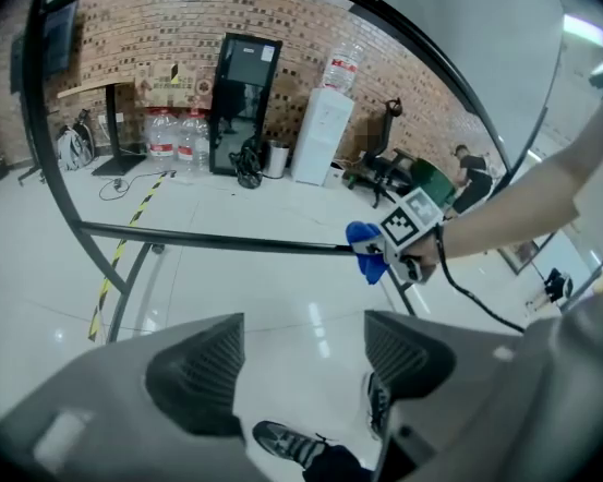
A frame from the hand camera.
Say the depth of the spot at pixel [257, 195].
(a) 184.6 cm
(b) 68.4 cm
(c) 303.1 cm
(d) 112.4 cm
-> (d) 112.4 cm
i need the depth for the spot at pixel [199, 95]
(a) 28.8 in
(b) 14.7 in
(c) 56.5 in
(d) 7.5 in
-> (a) 28.8 in
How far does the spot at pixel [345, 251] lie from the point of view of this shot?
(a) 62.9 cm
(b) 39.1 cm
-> (b) 39.1 cm
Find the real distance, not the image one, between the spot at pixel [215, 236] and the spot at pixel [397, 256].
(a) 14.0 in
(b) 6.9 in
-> (a) 14.0 in
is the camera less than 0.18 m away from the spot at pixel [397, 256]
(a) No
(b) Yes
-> (a) No
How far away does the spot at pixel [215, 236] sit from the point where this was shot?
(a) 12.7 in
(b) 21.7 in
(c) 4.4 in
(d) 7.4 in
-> (a) 12.7 in
